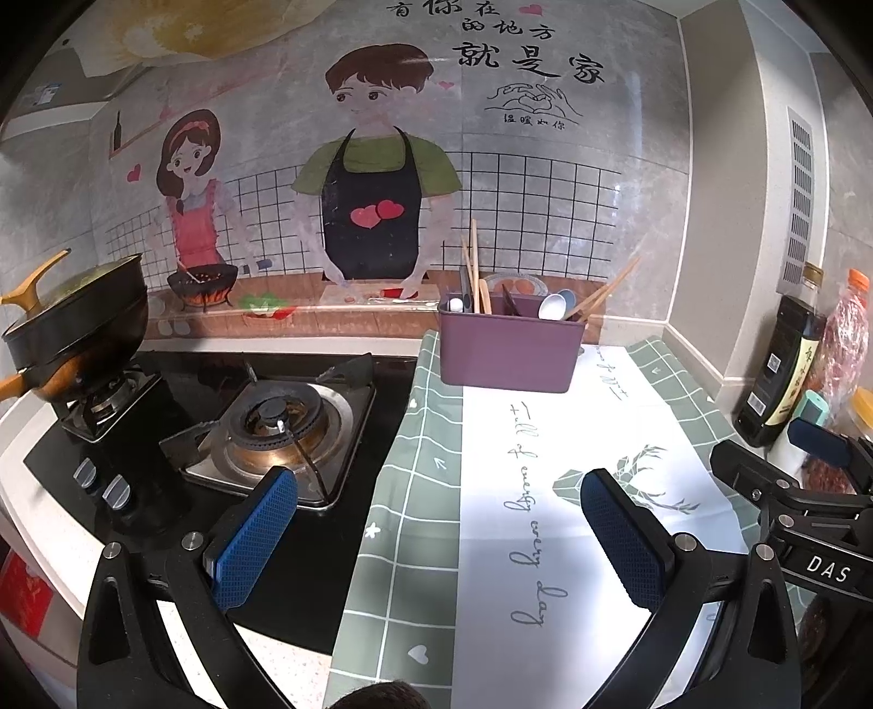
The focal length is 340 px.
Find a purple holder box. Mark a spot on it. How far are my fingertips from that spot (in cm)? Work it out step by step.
Where the fingertips would meet: pixel (437, 456), depth ≈ 13.1 cm
Purple holder box: pixel (522, 353), depth ≈ 41.3 cm
Forward = object depth - fingertip depth = 41.3 - 13.1 = 28.2 cm
Right of the fingertips ≈ 10.7 cm
Down from the fingertips ≈ -5.4 cm
Total distance = √(forward² + right² + down²) = √(28.2² + 10.7² + (-5.4)²) = 30.6 cm
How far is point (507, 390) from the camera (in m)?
0.44
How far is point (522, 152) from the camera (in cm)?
41.5
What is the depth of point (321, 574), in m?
0.22
